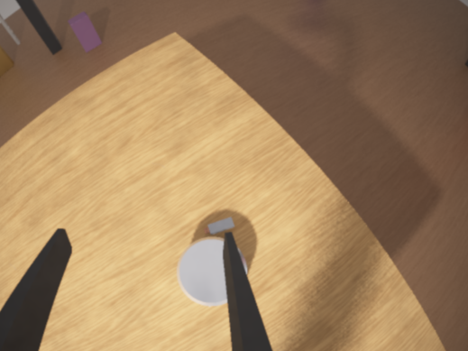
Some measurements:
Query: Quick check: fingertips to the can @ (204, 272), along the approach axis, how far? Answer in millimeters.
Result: Around 118 mm forward.
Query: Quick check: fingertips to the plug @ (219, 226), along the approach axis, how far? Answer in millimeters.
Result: Around 184 mm forward.
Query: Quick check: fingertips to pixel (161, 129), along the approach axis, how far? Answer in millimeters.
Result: Around 336 mm forward.
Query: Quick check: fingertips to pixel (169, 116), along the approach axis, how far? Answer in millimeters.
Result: Around 355 mm forward.
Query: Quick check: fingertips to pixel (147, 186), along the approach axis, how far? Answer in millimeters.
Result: Around 254 mm forward.
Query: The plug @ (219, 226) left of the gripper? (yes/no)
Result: no
